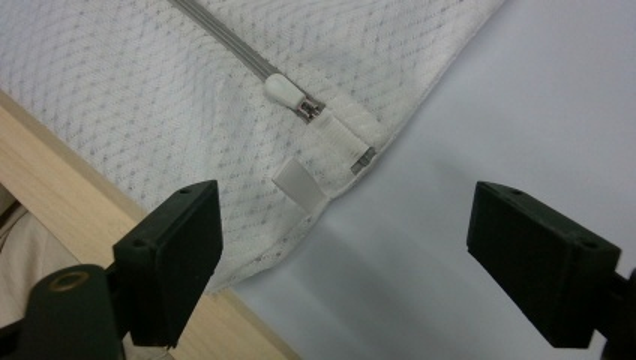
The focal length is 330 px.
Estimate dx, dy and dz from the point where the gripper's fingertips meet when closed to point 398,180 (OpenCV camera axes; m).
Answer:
(0.028, -0.006, 0.039)

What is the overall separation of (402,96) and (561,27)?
0.280ft

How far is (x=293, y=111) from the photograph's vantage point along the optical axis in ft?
0.51

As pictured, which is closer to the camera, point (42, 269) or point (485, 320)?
point (485, 320)

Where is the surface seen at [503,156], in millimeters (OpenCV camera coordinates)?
(85, -10, 148)

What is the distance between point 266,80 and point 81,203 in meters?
0.11

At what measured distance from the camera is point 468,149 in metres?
0.15

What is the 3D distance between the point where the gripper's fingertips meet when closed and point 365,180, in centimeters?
4.2

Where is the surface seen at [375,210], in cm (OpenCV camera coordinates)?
(2.7, 1.4, 15.0)

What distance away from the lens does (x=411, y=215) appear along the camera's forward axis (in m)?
0.15

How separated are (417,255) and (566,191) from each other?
0.236 ft

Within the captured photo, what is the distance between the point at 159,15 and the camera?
16.8 centimetres

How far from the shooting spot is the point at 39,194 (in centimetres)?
16.4

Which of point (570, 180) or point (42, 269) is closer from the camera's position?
point (570, 180)

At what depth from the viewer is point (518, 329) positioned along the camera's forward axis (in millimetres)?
137

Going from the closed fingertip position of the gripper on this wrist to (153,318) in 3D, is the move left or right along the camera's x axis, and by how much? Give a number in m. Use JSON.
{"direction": "left", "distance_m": 0.042}

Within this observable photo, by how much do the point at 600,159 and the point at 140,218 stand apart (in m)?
0.22

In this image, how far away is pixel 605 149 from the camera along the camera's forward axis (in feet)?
0.48

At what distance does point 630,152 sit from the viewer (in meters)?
0.14

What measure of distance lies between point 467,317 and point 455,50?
124mm

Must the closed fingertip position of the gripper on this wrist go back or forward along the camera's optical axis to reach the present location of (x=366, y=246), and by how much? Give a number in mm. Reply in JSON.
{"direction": "forward", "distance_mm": 35}

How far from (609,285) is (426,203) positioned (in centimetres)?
8.6

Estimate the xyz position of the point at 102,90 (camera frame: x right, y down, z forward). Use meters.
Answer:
(-0.108, -0.045, 0.163)

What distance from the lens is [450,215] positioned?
5.77 inches
